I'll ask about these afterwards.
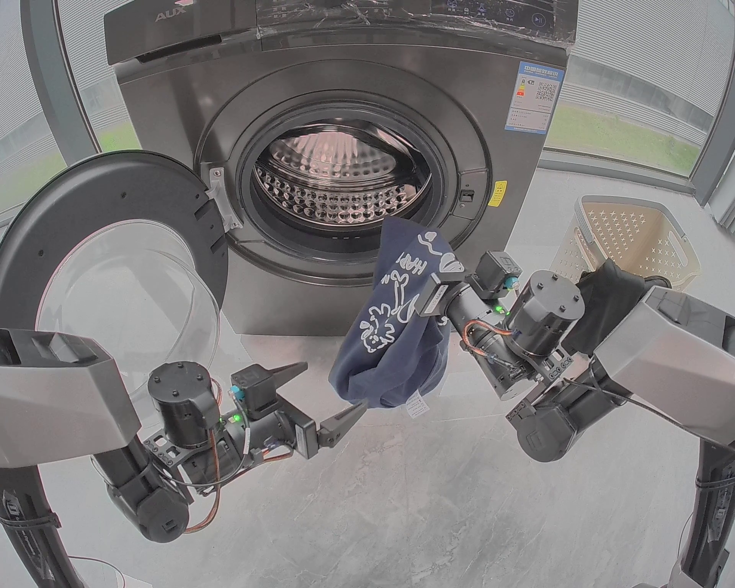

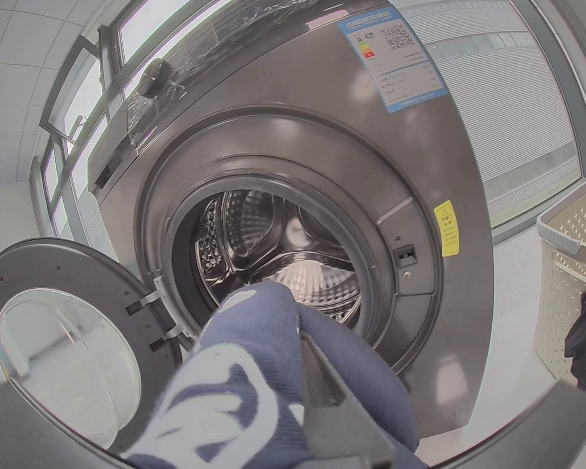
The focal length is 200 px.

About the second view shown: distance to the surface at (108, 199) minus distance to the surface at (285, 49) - 0.137 m.
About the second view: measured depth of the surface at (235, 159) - 0.214 m.
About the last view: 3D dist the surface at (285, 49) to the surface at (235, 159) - 0.132 m.
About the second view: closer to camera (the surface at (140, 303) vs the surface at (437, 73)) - The surface at (437, 73).
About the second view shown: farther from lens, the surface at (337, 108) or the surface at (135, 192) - The surface at (135, 192).
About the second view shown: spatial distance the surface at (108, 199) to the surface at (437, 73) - 0.528 m.
